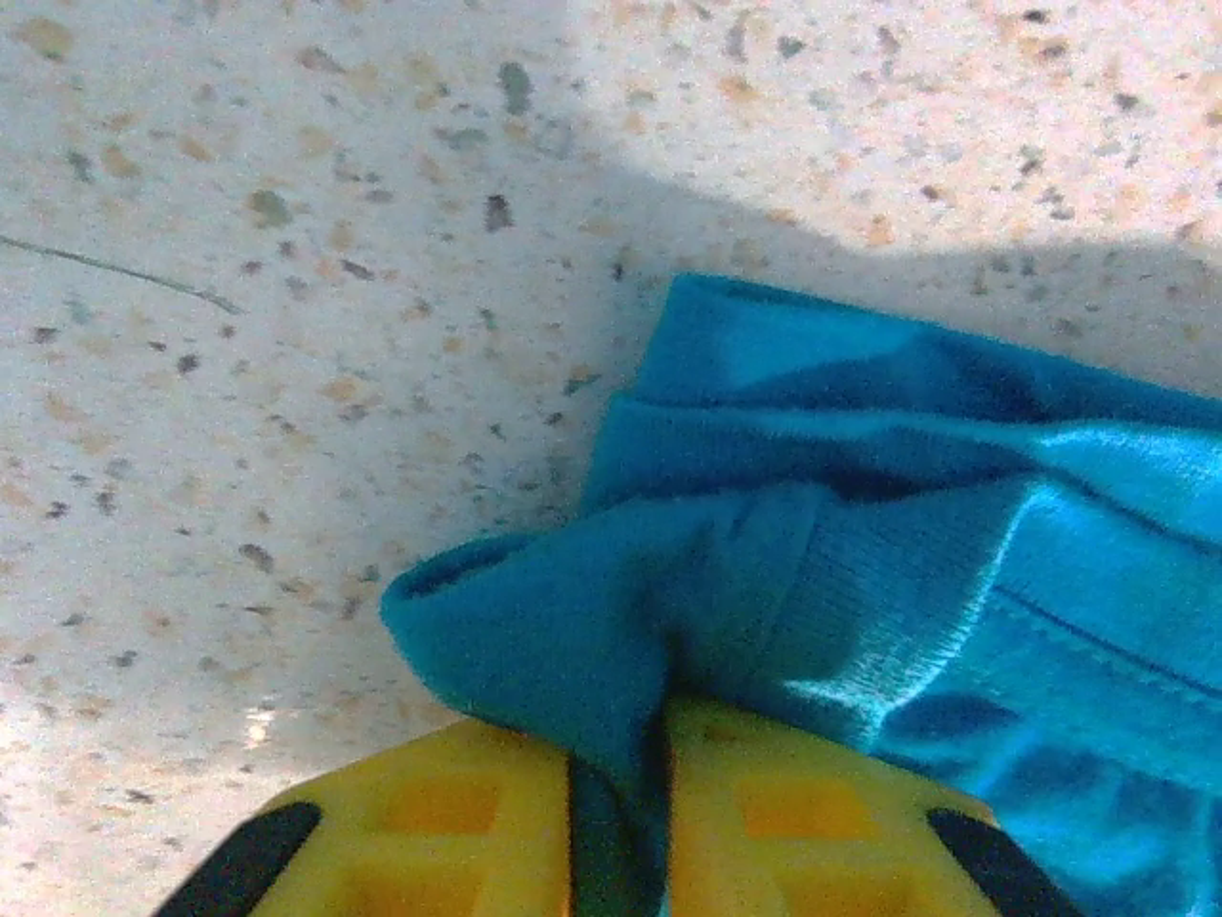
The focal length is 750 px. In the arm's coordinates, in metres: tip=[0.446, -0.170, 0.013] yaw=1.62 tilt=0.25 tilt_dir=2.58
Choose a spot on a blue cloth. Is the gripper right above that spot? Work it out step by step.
Blue cloth: at (919, 543)
Spot straight below the gripper: (621, 730)
Offset right in the picture ≈ 0.029 m
Offset up in the picture ≈ 0.029 m
Picture right, in the arm's axes = (cos(yaw), sin(yaw)) = (cos(1.62), sin(1.62)) = (-0.049, 0.999)
Picture up, in the arm's axes = (-sin(yaw), cos(yaw)) = (-0.999, -0.049)
Move = offset right × picture right + offset up × picture up = 0.029 × (-0.049, 0.999) + 0.029 × (-0.999, -0.049) = (-0.030, 0.028) m
Target = tip + move = (0.446, -0.170) + (-0.030, 0.028) = (0.416, -0.142) m
Distance to move = √((-0.030)² + 0.028²) = 0.041 m
Lined up (within 0.02 m)? 0.041 ≥ 0.02, so no
